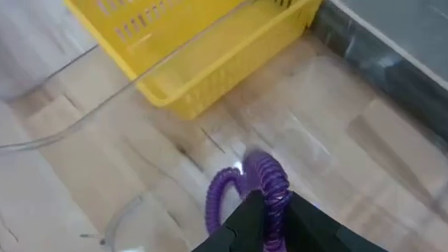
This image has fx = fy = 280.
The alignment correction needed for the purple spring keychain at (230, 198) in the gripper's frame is 0.022m to the left and 0.038m down.
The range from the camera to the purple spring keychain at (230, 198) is 0.186m.
